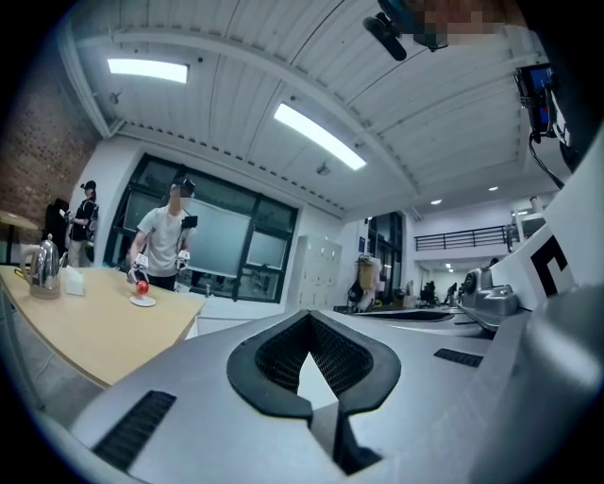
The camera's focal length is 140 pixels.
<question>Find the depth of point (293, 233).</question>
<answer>Somewhere near 3.13 m.</answer>
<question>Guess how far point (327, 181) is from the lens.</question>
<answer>I'd estimate 2.59 m.</answer>
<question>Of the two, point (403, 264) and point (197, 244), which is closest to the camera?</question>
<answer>Looks like point (197, 244).</answer>
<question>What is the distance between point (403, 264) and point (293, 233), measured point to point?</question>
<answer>Roughly 5.77 m in a straight line.</answer>
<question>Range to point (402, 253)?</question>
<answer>Around 6.16 m.</answer>
